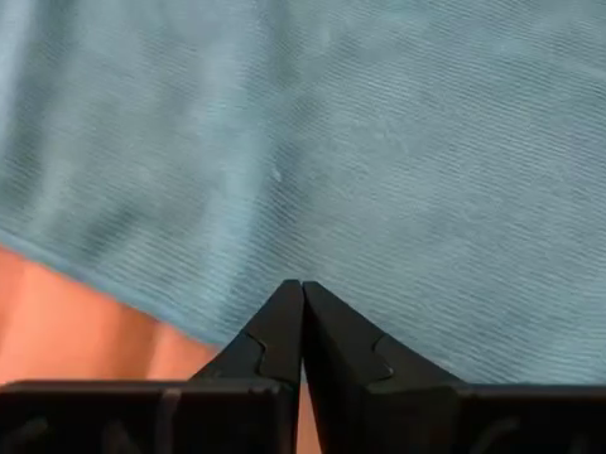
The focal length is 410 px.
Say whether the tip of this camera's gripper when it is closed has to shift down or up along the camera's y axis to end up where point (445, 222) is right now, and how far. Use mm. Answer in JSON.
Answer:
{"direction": "up", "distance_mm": 21}

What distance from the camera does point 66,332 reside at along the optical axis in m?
0.109

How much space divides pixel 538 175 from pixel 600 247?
29mm

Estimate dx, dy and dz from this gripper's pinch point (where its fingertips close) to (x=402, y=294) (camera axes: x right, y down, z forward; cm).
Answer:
(2.8, 0.0, 1.4)

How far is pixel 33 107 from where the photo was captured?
5.09 inches

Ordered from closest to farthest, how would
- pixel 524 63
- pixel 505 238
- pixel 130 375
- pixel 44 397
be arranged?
pixel 44 397 < pixel 130 375 < pixel 505 238 < pixel 524 63

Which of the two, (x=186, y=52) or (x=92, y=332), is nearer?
(x=92, y=332)

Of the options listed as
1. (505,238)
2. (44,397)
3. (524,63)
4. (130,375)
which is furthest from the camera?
(524,63)

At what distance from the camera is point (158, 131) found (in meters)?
0.131

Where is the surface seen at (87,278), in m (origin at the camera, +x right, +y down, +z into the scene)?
(-0.063, 0.015, 0.114)

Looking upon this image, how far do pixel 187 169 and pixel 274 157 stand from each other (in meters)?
0.028

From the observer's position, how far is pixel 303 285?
10.2 cm

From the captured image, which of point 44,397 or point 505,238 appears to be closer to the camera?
point 44,397

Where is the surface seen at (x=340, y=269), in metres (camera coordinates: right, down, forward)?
(0.011, 0.013, 0.124)

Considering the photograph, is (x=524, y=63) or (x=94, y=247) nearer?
(x=94, y=247)

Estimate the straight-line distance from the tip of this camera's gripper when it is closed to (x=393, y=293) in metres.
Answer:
0.029

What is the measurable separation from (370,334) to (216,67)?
0.109 m

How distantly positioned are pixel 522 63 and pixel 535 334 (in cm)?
9.7

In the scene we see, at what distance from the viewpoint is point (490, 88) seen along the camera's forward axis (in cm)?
15.0

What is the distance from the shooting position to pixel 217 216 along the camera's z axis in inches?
4.91

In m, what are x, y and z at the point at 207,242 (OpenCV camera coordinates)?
(-0.029, 0.005, 0.122)

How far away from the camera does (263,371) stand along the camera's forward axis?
0.060 metres

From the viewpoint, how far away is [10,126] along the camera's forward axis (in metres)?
0.126

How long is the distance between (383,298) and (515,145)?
2.83 inches

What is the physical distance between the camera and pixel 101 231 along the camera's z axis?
0.119m

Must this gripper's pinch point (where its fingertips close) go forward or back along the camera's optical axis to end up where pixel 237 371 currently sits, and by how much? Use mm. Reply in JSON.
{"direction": "back", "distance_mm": 50}

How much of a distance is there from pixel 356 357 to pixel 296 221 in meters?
0.066
